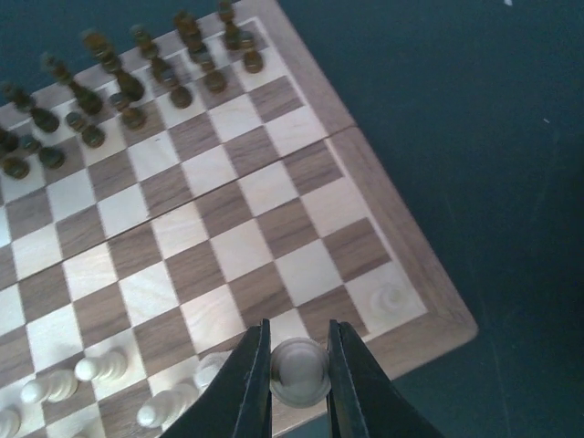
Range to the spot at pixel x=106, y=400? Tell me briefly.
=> Maybe 197 millimetres.
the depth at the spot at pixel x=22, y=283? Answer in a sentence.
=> It's about 223 millimetres away.
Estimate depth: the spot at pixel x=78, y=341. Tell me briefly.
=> Depth: 208 millimetres.
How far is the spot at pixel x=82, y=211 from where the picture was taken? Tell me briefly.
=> About 234 millimetres.
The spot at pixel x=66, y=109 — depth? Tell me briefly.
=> Roughly 263 millimetres from the viewpoint.
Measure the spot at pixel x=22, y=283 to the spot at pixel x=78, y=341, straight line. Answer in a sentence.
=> That's roughly 57 millimetres.
